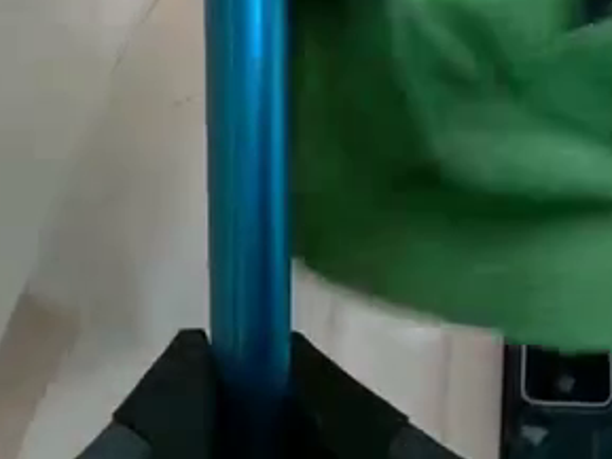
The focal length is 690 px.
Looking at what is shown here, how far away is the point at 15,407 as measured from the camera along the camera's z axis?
168mm

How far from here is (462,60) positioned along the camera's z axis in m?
0.096

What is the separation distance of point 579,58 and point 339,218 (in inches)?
1.50

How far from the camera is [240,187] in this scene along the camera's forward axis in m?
0.078

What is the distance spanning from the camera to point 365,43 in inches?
3.76

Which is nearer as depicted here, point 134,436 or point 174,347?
point 134,436

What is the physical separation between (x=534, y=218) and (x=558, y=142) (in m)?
0.011

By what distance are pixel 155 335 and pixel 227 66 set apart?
0.155 meters

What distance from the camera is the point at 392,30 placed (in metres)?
0.093

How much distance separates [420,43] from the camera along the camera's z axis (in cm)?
9.4

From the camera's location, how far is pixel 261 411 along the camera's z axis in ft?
0.266

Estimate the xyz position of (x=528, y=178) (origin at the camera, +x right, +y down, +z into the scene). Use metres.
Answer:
(0.028, -0.007, 0.097)

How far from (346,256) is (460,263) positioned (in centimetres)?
1.7

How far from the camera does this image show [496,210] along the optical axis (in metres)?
0.102

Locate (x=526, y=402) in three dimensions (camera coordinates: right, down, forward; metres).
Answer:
(0.118, 0.096, 0.406)

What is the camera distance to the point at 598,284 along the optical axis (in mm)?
101

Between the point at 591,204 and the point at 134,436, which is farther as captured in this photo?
the point at 591,204

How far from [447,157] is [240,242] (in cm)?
3.5

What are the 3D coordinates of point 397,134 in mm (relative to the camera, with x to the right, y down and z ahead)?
(12, -13, 100)

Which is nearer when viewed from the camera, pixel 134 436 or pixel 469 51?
pixel 134 436

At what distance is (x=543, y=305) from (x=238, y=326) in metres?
0.046
